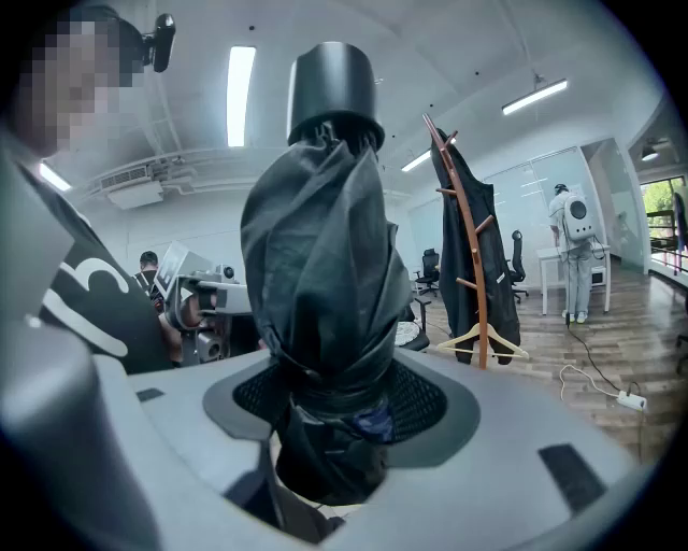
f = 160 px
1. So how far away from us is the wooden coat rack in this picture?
0.52 m
